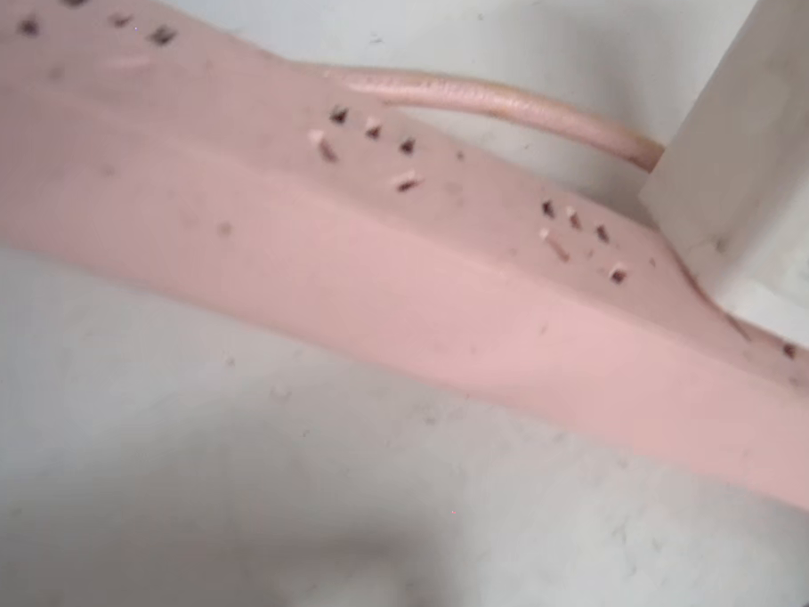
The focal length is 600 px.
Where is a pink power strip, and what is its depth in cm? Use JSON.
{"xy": [32, 107], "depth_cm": 7.7}
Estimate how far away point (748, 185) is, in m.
0.117
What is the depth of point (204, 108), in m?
0.088
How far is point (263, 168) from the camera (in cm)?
8.5
